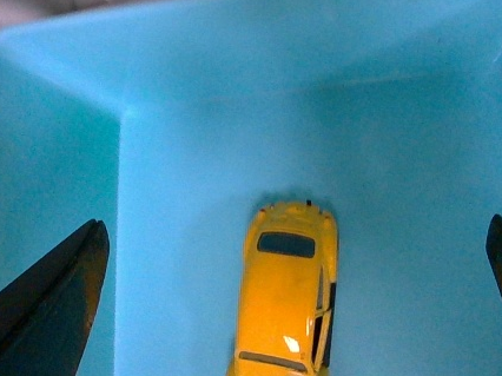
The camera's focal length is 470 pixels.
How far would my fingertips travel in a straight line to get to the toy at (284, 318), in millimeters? 118 mm
